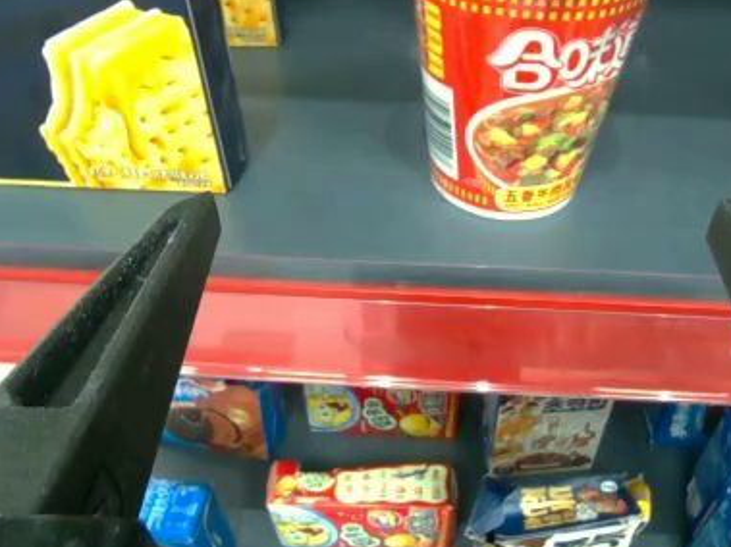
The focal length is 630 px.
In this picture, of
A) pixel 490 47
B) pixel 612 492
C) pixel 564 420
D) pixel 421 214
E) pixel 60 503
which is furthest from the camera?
pixel 564 420

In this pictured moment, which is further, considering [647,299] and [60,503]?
[647,299]

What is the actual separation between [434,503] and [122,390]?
1.507ft

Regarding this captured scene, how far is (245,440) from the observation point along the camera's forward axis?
1.997 ft

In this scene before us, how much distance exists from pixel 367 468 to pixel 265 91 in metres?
0.33

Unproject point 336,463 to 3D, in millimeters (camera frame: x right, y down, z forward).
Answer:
(-26, 182, 611)

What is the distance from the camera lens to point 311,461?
24.16 inches

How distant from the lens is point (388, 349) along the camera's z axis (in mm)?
239

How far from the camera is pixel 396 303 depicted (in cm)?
23.1

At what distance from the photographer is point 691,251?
0.23 metres

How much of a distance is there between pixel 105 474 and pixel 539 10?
0.17 meters

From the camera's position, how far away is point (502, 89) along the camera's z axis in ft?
0.68

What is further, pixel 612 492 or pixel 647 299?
pixel 612 492

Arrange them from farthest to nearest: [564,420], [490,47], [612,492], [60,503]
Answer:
[564,420] → [612,492] → [490,47] → [60,503]

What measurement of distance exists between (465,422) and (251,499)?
0.705ft

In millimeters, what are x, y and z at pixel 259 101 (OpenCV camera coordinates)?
(-54, -89, 323)

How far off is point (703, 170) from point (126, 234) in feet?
0.80

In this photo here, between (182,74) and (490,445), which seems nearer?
(182,74)

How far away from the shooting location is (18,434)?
7.7 centimetres

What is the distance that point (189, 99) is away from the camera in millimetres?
242

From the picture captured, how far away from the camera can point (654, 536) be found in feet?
1.82

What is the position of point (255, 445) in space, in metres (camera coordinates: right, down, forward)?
(-0.103, 0.164, 0.611)

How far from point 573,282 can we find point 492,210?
0.04 meters
